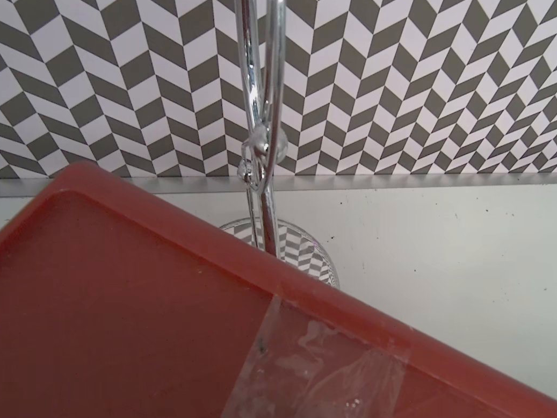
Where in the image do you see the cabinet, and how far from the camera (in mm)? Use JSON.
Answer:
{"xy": [111, 337], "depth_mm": 107}

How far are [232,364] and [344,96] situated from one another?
0.328 m

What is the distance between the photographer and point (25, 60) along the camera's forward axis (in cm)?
32.7

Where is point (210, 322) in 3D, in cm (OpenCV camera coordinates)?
(-2.1, 3.3, 11.0)

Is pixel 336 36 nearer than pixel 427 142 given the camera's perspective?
Yes

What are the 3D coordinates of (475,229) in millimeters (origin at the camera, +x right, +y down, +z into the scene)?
(249, 25, 437)

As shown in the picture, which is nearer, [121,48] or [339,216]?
[121,48]

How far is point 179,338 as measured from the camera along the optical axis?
108 mm

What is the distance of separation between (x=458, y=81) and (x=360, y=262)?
21.0 cm

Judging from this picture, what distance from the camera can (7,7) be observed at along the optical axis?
0.296 m

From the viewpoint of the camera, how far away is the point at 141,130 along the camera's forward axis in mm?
396

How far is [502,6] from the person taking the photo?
1.082ft

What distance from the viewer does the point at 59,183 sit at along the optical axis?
0.126m

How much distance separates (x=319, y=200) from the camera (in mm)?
433

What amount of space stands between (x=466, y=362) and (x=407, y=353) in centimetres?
2.0

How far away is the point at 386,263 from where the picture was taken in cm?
39.7

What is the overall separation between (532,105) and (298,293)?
0.452m

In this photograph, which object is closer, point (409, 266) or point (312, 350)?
point (312, 350)
